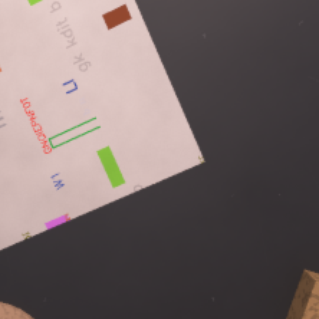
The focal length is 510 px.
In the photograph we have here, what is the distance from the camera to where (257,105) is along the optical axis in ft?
1.13

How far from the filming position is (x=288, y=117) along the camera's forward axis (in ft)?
1.13

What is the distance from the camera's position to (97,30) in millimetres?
333

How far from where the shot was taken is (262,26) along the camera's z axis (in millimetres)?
338

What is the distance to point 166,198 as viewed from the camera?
347 millimetres

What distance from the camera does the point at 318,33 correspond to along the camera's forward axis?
0.34 meters

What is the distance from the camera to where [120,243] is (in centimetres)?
34.9
